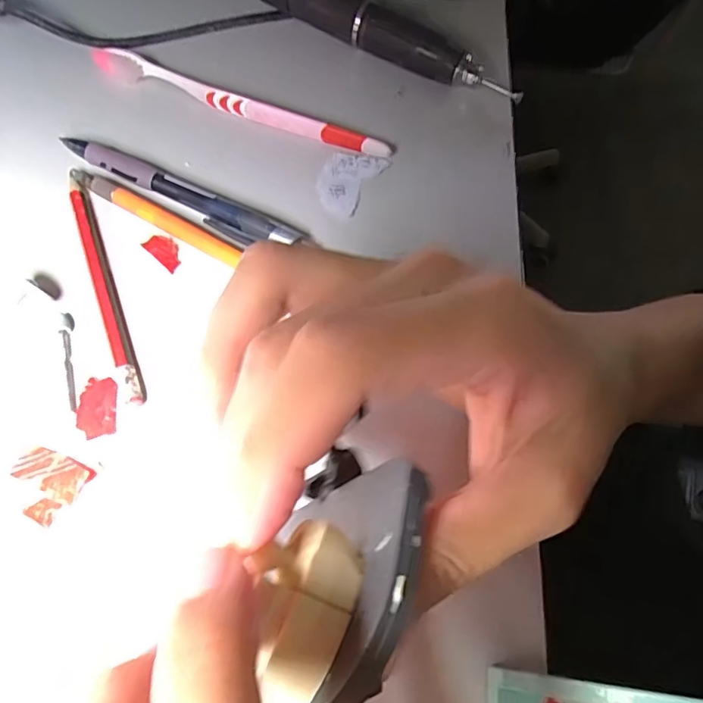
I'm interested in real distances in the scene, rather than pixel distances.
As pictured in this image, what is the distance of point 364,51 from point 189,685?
12.85 inches

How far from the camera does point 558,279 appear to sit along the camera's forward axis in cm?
153.5

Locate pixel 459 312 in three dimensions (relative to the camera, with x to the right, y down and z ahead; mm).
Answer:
(23, -8, 113)

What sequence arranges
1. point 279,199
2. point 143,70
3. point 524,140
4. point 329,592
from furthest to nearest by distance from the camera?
point 524,140, point 143,70, point 279,199, point 329,592

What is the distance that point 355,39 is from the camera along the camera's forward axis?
0.310 meters

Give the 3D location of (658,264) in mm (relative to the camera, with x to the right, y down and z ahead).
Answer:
(877, -250, 1507)

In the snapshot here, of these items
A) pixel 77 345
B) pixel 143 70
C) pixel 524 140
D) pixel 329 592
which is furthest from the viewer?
pixel 524 140

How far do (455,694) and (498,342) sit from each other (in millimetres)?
122

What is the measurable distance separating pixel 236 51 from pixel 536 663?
34.0 centimetres

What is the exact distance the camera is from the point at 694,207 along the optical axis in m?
1.460

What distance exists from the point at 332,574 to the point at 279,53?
1.003 feet

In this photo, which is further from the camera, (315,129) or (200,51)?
(200,51)

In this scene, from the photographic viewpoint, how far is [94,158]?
26.1cm

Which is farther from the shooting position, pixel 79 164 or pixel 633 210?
pixel 633 210

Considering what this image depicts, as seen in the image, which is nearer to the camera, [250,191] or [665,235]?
[250,191]

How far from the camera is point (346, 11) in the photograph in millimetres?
303

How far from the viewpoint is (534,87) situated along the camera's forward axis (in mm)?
1204

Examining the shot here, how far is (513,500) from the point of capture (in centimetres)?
13.0

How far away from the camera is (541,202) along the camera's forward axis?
57.21 inches

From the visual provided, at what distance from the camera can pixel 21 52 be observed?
11.16 inches

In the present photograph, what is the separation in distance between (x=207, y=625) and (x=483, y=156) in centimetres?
26.4

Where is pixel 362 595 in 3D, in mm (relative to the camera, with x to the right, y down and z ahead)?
(2, 54, 116)

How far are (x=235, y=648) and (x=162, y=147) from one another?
0.852 feet
